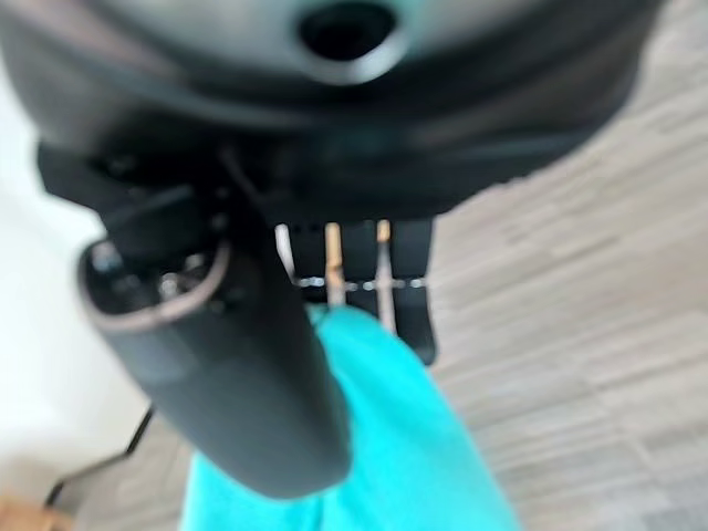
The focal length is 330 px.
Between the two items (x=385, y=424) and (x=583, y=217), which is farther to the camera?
(x=583, y=217)

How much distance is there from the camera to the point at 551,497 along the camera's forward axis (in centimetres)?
57.0

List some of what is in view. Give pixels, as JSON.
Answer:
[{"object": "teal cloth", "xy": [387, 444]}]

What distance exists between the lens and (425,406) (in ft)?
0.412

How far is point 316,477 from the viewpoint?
0.261ft

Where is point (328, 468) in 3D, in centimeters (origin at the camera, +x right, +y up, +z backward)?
(-0.6, -4.6, -8.1)

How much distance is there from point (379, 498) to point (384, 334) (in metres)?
0.056

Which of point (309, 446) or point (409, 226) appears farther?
point (409, 226)

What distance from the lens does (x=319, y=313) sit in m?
0.139

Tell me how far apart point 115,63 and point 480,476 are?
0.159m

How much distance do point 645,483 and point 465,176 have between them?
0.699 metres

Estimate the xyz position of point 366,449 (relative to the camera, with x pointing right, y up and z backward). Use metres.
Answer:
(0.005, -0.057, -0.111)

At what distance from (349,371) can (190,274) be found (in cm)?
7.7

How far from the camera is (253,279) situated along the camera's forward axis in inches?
2.27

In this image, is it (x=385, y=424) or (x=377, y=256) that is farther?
(x=377, y=256)

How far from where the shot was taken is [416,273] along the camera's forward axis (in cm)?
16.0

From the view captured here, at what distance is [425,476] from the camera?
0.119 metres

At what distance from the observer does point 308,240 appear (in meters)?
0.141
